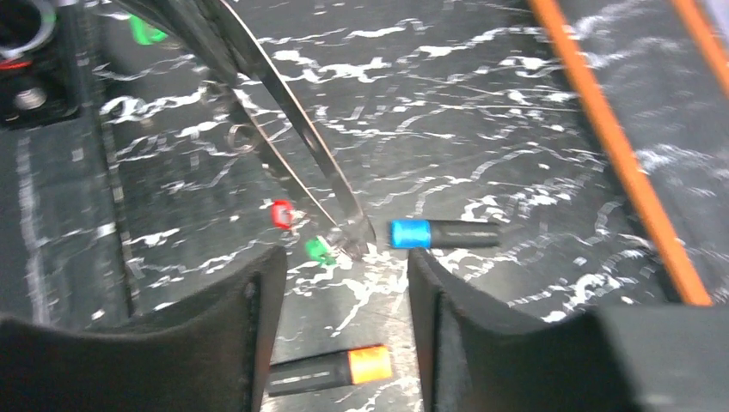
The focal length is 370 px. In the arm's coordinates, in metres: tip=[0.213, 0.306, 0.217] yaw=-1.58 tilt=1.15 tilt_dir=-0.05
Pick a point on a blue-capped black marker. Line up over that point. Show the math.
Blue-capped black marker: at (443, 233)
Spot straight below the gripper: (335, 288)
Offset right in the image ≈ 0.098 m
Offset up in the image ≈ 0.048 m
Image right, in the arm's axes = (cos(yaw), sin(yaw)) = (cos(-1.58), sin(-1.58)) = (-0.009, -1.000)
Image up, in the arm's axes = (-sin(yaw), cos(yaw)) = (1.000, -0.009)
Move = offset right · image right + offset up · image up = 0.098 · (-0.009, -1.000) + 0.048 · (1.000, -0.009) = (0.047, -0.098) m
New position = tip + move = (0.213, 0.306) + (0.047, -0.098) = (0.260, 0.208) m
Length of the move = √(0.047² + (-0.098)²) = 0.109 m
Lined up before the move (within 0.02 m)? 0.109 ≥ 0.02, so no
